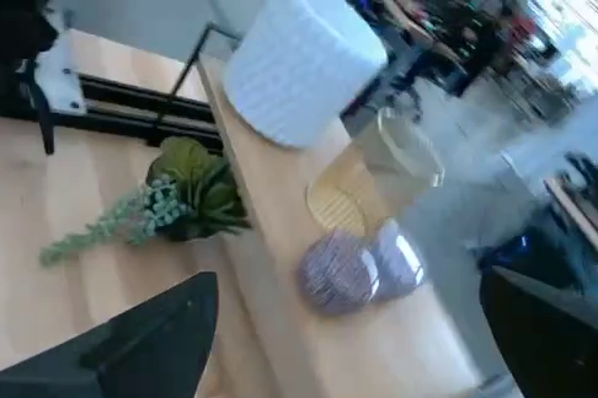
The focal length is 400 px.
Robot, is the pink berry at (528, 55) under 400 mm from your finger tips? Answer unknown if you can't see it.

unknown

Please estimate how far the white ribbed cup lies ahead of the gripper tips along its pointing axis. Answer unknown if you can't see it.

281 mm

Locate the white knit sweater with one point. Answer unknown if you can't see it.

unknown

